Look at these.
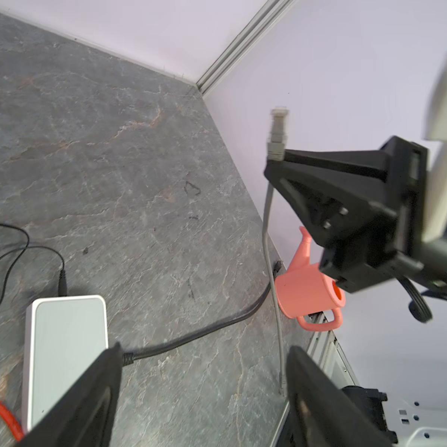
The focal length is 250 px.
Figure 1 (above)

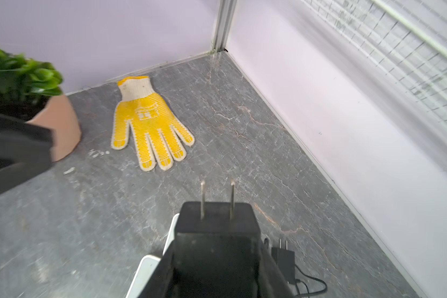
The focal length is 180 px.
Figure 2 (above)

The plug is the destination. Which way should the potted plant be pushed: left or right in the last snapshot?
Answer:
right
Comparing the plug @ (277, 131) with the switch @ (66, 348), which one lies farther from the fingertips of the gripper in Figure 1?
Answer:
switch
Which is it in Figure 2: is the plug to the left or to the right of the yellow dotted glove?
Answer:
right
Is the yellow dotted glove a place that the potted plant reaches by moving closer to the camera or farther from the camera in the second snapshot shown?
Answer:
farther
